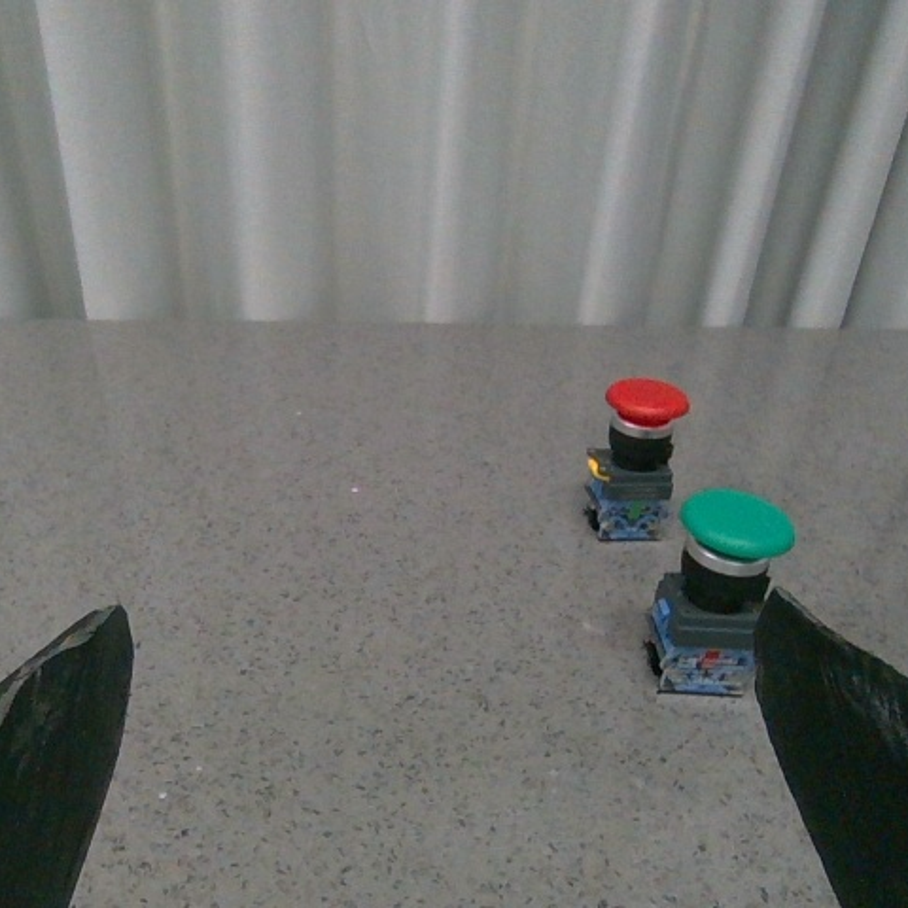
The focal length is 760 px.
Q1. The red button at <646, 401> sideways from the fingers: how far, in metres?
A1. right 0.124 m

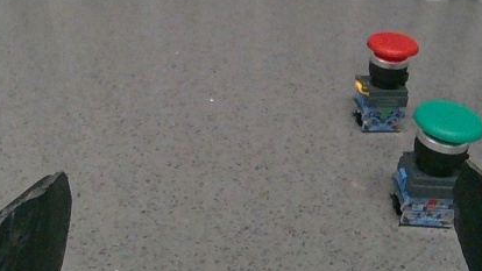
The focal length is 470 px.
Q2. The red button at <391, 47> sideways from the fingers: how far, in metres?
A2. right 0.127 m

